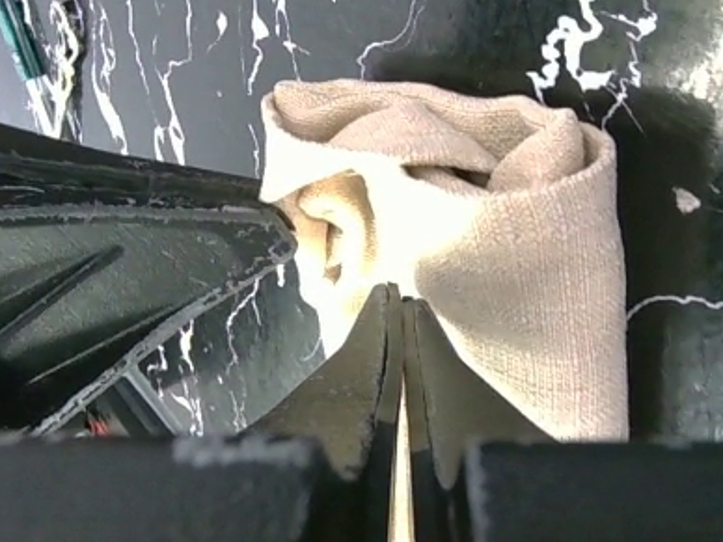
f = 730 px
Operator: From the camera, how far is pixel 68,110?
Robot: 36.7 centimetres
Operator: From the camera, how far is pixel 464,95?
Robot: 15.9 centimetres
Operator: From the camera, how far is pixel 539,300?
Robot: 13.1 centimetres
